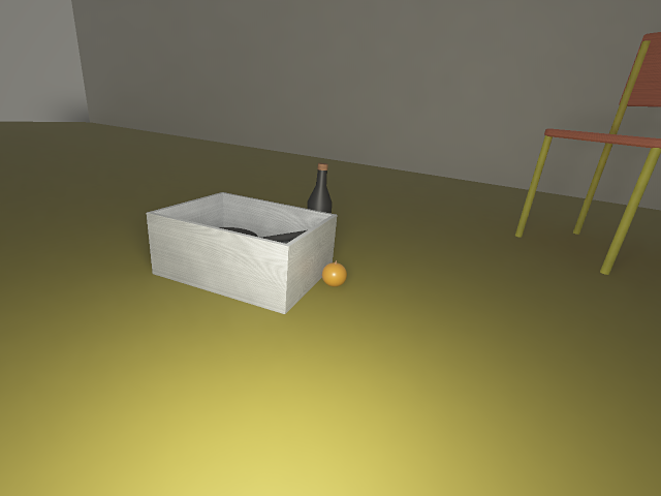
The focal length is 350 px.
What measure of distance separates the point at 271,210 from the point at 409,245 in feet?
1.821

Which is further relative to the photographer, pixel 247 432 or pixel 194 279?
pixel 194 279

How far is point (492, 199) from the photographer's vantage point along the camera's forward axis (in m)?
2.288

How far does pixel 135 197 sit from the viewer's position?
1.587 m

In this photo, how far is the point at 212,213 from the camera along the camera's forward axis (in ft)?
3.594

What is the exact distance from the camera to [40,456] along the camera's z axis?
454mm

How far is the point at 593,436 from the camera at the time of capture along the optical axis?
566 mm

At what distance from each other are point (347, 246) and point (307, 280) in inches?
15.32

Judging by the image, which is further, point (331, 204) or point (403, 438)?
point (331, 204)

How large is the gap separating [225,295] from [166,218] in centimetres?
23.5

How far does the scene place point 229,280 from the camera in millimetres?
844

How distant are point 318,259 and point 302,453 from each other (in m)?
0.524

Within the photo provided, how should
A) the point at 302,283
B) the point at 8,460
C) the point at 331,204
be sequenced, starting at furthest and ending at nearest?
the point at 331,204
the point at 302,283
the point at 8,460

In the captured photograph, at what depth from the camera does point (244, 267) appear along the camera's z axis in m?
0.814

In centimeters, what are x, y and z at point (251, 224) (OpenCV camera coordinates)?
(-25.3, -7.5, 112.3)

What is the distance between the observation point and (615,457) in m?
0.533

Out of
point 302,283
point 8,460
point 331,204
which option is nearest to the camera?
point 8,460

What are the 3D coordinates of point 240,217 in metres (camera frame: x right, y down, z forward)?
(-0.292, -0.098, 1.130)

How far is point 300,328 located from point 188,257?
33.9 cm

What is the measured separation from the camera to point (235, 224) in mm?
1145

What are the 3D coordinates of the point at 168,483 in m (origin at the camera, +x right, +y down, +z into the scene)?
(-0.202, 0.294, 0.437)

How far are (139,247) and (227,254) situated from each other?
0.442m
